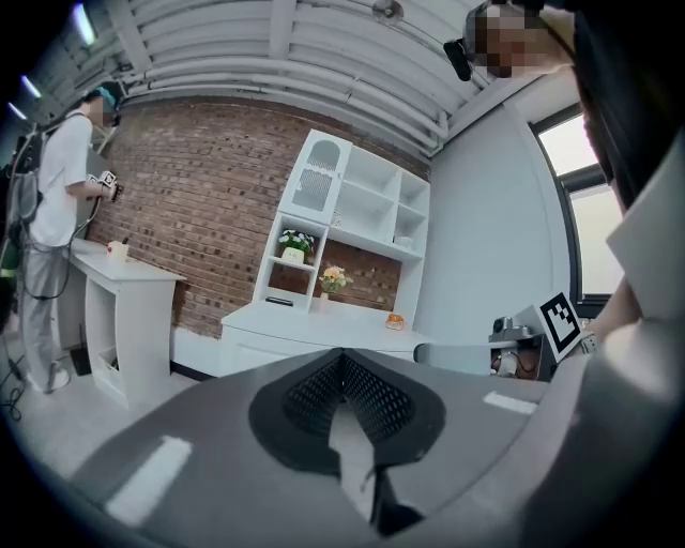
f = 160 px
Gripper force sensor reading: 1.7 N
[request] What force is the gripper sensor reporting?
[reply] 1.7 N.
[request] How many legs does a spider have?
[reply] A spider has eight legs.
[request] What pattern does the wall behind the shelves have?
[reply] A brick pattern.
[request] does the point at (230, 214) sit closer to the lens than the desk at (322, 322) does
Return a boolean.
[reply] False
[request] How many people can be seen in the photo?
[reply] There are two people in view.
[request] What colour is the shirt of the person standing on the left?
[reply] White.
